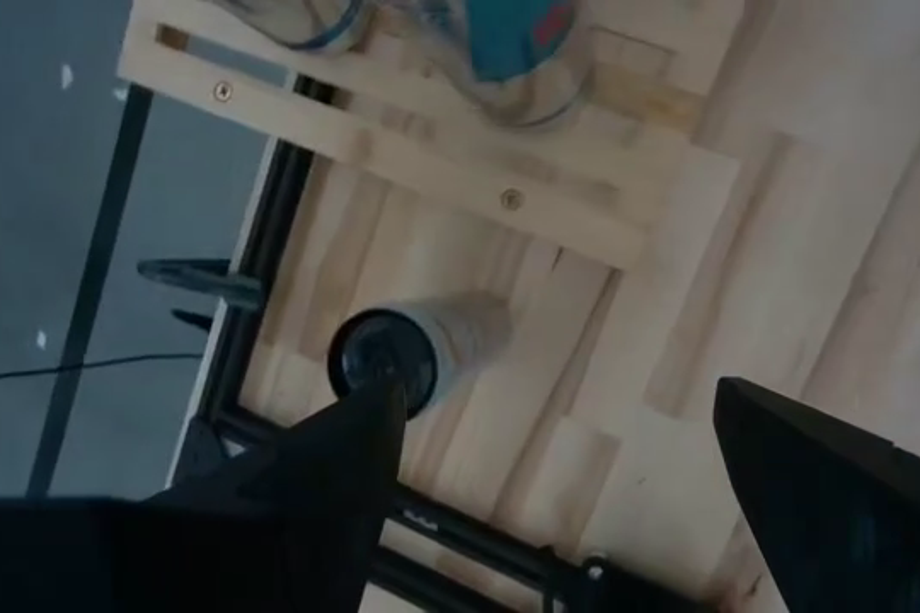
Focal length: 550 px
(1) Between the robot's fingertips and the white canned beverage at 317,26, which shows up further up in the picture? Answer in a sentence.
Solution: In the picture, the white canned beverage at 317,26 appears further up.
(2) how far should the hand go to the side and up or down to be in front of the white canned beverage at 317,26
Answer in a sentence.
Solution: Slide 8.7cm left and 8.6cm up.
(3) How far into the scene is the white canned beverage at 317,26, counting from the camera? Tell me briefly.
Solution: Roughly 20.3cm.
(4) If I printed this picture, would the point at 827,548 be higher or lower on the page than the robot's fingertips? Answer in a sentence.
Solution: The point at 827,548 is lower in the picture.
